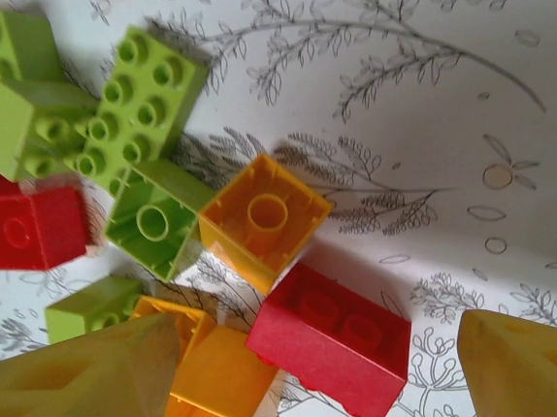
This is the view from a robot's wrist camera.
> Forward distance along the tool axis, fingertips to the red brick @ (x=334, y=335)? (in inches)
Approx. 0.6 in.
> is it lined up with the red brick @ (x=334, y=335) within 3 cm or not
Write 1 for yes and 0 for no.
1
